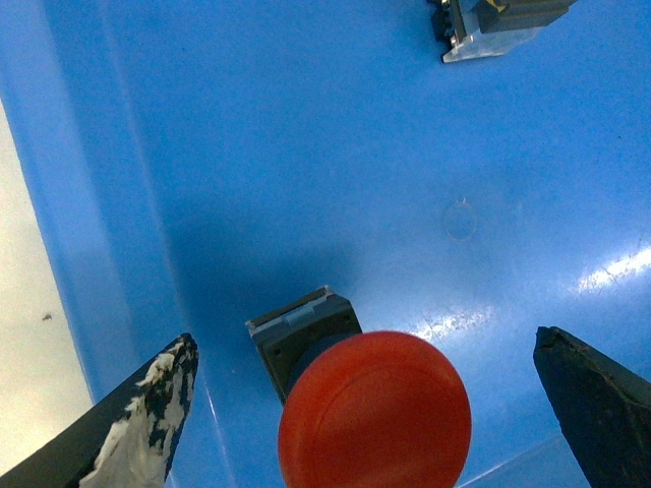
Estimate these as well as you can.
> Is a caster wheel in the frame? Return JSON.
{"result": false}
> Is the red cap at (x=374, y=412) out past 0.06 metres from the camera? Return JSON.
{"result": true}
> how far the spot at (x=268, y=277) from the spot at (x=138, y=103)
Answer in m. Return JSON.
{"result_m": 0.066}
